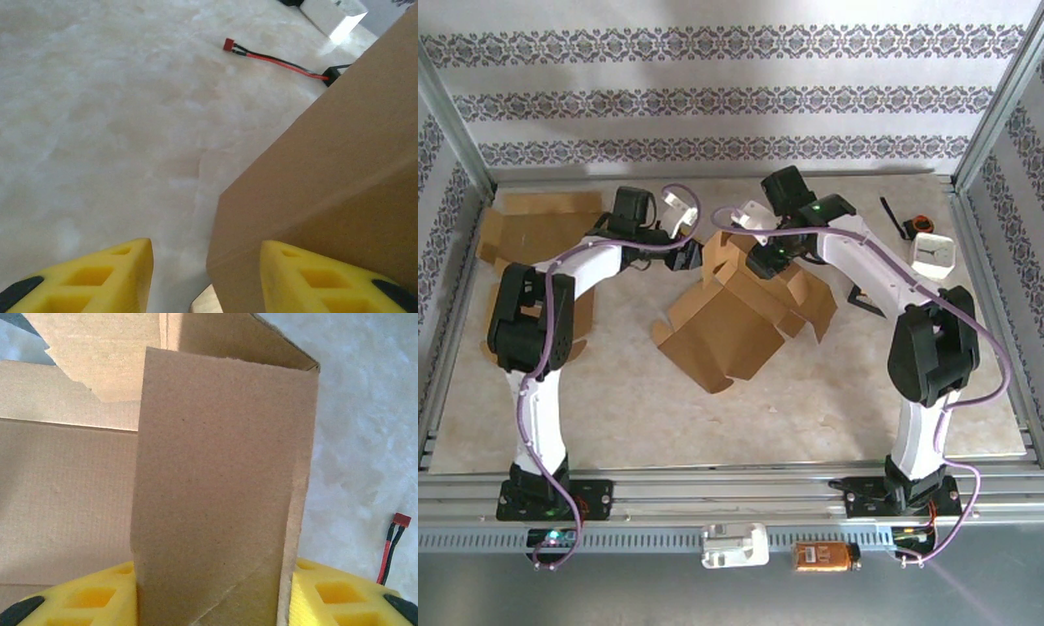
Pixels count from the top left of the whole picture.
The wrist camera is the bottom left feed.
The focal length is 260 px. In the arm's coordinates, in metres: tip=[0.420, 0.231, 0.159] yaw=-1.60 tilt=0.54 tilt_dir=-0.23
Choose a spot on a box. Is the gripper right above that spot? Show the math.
Box: at (221, 476)
Where the gripper would land: (211, 569)
Gap right in the picture ≈ 0.000 m
Gap up in the picture ≈ 0.033 m
Picture right, in the arm's axes = (cos(yaw), sin(yaw)) = (cos(-1.60), sin(-1.60)) = (-0.029, -1.000)
Picture up, in the arm's axes = (-sin(yaw), cos(yaw)) = (1.000, -0.029)
Move = gap right × picture right + gap up × picture up = 0.000 × (-0.029, -1.000) + 0.033 × (1.000, -0.029) = (0.033, -0.001) m
Goal = tip + move = (0.420, 0.231) + (0.033, -0.001) = (0.453, 0.230) m
Length of the move = √(0.033² + (-0.001)²) = 0.033 m
Lined up (within 0.02 m)? 0.033 ≥ 0.02, so no
